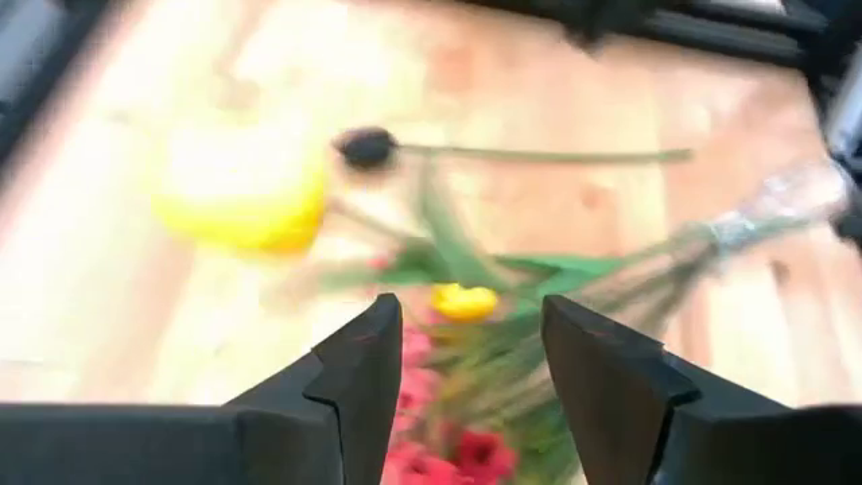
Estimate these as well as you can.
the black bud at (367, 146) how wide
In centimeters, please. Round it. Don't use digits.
Five centimetres.
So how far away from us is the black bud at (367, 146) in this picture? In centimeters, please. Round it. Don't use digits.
Thirty-four centimetres.
